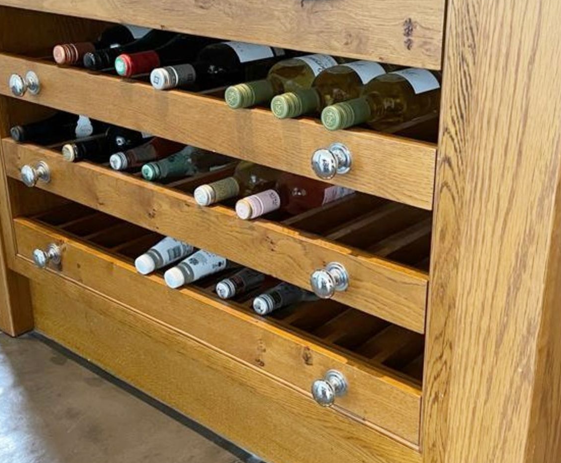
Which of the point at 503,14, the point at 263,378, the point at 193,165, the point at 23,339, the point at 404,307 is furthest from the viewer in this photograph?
the point at 23,339

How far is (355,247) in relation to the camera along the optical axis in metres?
1.03

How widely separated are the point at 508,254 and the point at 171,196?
0.54 meters

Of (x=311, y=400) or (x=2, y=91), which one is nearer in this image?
(x=311, y=400)

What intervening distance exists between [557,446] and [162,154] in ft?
2.59

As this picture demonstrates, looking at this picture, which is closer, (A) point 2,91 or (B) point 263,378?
(B) point 263,378

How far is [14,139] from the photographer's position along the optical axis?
4.72 ft

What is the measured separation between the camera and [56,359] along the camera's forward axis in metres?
1.55

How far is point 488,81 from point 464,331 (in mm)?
272

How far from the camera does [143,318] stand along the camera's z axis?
4.21ft

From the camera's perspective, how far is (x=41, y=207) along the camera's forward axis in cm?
155

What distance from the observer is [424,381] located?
0.92 m

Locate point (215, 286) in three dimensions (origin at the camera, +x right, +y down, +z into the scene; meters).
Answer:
(-0.10, 0.08, 1.21)

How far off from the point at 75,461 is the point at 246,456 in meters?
0.26

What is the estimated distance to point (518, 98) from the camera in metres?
0.73

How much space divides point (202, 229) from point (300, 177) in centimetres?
18

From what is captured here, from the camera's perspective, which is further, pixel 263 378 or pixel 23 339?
pixel 23 339

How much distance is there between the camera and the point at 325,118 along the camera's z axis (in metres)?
0.90

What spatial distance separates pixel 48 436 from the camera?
4.36ft

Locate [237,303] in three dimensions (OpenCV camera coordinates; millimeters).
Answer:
(-61, 105, 1165)

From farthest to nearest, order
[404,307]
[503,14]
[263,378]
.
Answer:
[263,378] → [404,307] → [503,14]

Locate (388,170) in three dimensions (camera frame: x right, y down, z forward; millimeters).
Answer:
(120, -67, 870)

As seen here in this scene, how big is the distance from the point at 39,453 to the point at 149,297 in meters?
0.30
